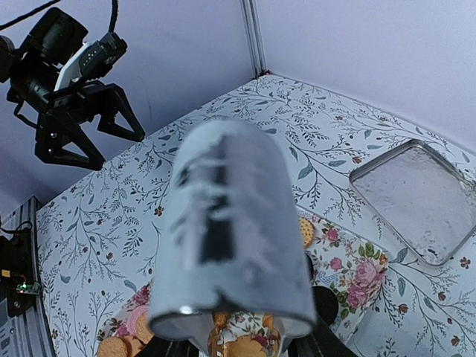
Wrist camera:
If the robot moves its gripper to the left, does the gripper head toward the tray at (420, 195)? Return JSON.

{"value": false}

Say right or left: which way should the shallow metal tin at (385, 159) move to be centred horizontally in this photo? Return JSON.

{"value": "left"}

